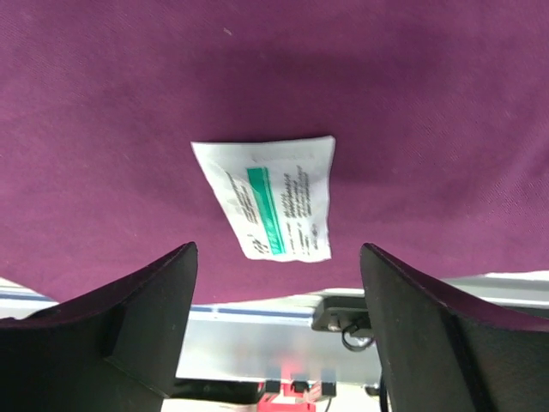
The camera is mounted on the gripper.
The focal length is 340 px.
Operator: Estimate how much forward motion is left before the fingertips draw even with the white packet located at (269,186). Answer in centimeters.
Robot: Approximately 1.2cm.
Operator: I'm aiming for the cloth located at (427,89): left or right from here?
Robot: Right.
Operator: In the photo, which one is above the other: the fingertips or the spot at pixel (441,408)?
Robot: The fingertips.
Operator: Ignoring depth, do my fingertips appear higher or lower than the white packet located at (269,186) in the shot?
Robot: Lower.
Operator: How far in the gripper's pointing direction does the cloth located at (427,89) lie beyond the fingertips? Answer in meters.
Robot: Approximately 0.007m.
